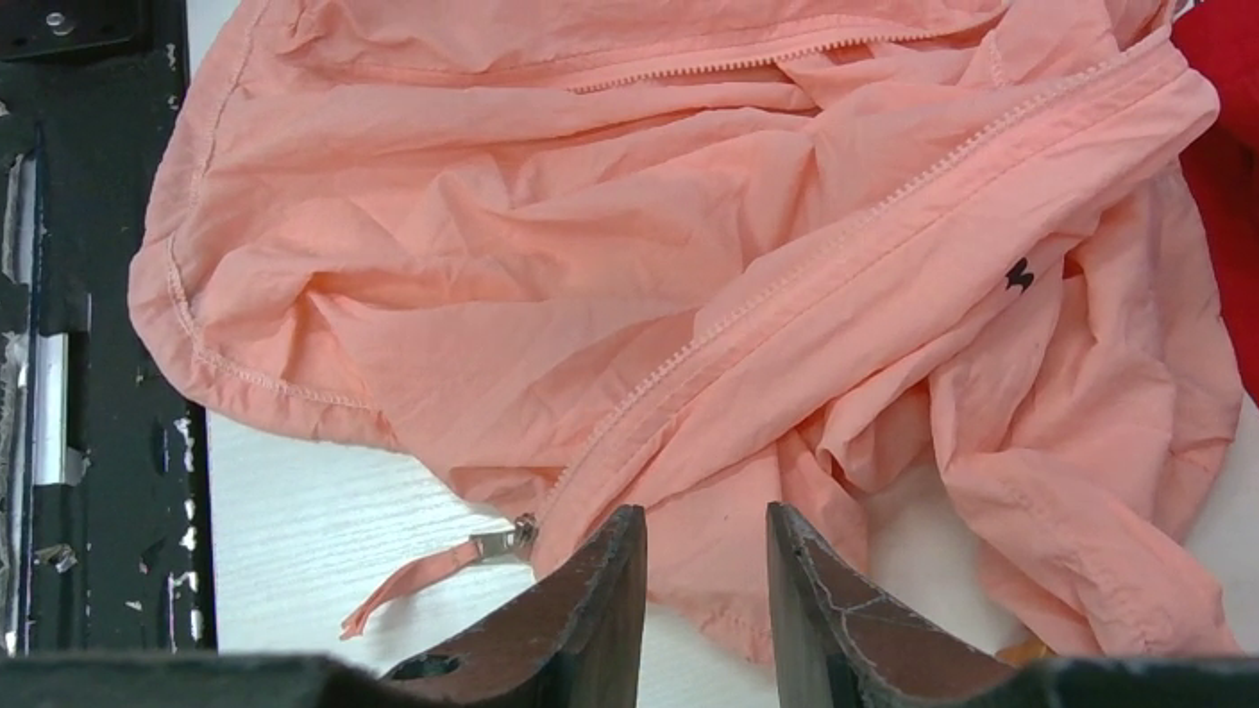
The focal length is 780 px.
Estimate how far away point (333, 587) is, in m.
0.29
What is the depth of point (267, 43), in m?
0.38
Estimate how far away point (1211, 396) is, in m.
0.31
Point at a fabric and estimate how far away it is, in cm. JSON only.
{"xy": [676, 258], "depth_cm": 32.8}
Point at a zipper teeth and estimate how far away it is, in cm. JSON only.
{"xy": [1104, 67], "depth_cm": 25.6}
